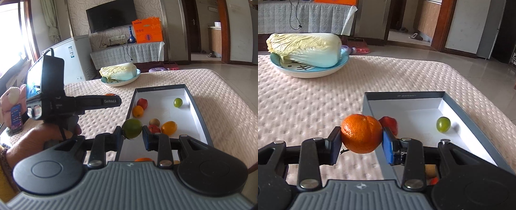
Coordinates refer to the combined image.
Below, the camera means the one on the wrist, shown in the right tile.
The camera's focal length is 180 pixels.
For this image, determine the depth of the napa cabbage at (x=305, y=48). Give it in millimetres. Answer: Its depth is about 356 millimetres.
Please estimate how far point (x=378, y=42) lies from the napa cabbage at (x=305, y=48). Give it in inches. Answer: 75.4 inches
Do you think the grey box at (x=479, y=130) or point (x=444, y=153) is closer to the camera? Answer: Point (x=444, y=153) is the nearer one.
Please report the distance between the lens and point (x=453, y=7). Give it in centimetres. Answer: I'd say 218.1 centimetres.
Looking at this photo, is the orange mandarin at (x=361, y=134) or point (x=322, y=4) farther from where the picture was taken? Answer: Point (x=322, y=4) is further.
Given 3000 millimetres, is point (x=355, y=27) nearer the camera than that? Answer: yes
